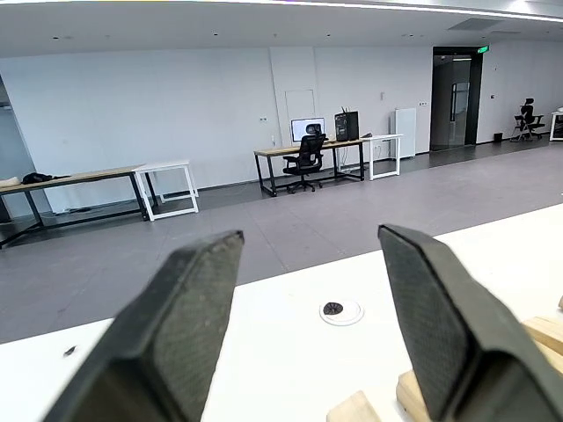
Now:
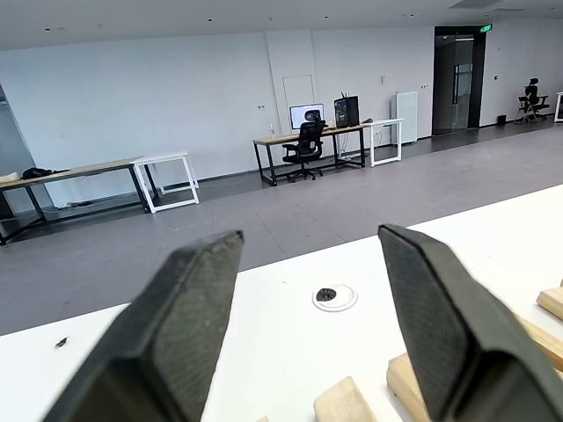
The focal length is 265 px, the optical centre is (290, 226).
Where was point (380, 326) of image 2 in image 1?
[387, 341]
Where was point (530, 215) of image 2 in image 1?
[530, 234]
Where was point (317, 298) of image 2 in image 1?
[324, 312]
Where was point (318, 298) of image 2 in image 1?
[325, 312]
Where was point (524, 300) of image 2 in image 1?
[528, 317]
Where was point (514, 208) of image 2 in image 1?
[514, 226]
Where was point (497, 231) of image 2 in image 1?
[499, 249]
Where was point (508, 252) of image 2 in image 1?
[511, 270]
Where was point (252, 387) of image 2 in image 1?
[262, 400]
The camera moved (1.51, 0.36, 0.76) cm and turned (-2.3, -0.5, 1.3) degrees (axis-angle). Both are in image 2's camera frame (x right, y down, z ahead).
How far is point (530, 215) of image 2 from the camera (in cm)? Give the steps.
In image 1: (530, 234)
Lens distortion: small
Corrected for the turn = (530, 234) rotated by (2.3, 0.5, -1.3) degrees = (534, 218)
Shift in x = 534 - 530 = 4 px, too small to triangulate
Estimated depth ≈ 47.7 cm
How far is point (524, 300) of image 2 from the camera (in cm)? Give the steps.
In image 1: (528, 317)
Lens distortion: small
Corrected for the turn = (528, 317) rotated by (2.3, 0.5, -1.3) degrees = (531, 301)
Shift in x = 531 - 524 = 7 px, too small to triangulate
Estimated depth ≈ 29.5 cm
